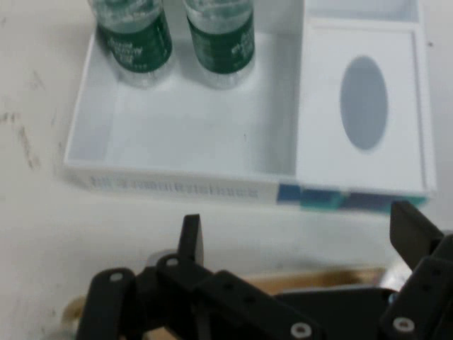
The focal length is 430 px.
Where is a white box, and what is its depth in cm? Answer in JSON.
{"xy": [287, 137], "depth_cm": 43.7}
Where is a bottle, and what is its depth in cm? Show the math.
Location: (132, 25)
Edge pixels: (109, 47), (167, 23)
Apparent span = √((167 − 109)² + (47 − 23)²) = 63 px
True span ≈ 5.9 cm
Distance from the camera = focal length × true span / apparent span = 430 × 5.9 / 63 = 40.3 cm
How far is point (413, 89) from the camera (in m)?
0.373
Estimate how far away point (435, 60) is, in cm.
46.0
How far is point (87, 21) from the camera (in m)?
0.497
